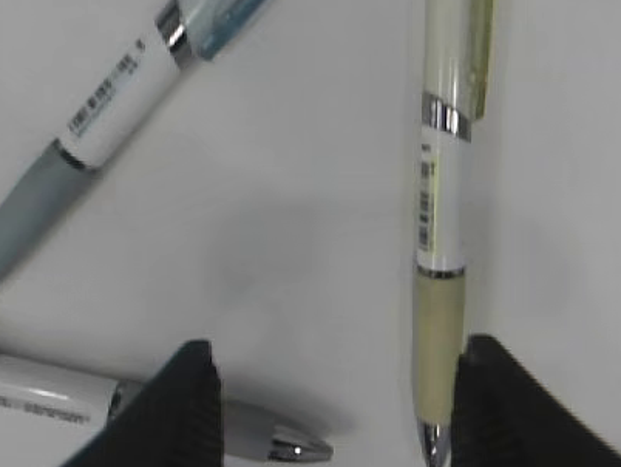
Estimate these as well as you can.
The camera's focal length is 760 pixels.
- Compared with the point at [195, 461], is the point at [101, 93] farther from the camera? Answer in JSON.
- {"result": true}
- What distance is there between the point at [90, 379] and the point at [101, 93] in millimetres? Answer in JSON.
- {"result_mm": 71}
- From this vantage point, how far off is the point at [289, 88] in millimetres? Answer in JSON.
- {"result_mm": 176}
- Depth reading at the point at [465, 57] in millimetres? Answer in JSON.
- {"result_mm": 168}
